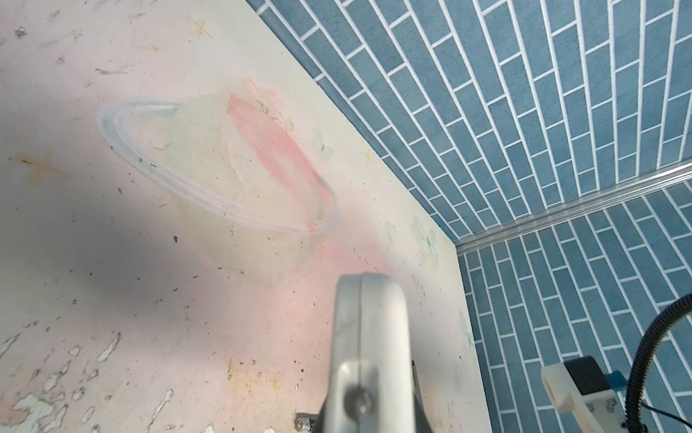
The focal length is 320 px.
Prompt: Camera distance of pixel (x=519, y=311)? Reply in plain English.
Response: 31.6 in, roughly.

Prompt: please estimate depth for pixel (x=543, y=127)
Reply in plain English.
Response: I'd estimate 24.8 in.

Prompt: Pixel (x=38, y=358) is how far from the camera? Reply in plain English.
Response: That's 6.9 in.

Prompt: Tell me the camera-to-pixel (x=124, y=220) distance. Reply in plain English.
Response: 9.1 in.

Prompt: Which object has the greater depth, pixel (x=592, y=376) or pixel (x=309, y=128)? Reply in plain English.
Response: Pixel (x=309, y=128) lies farther out.

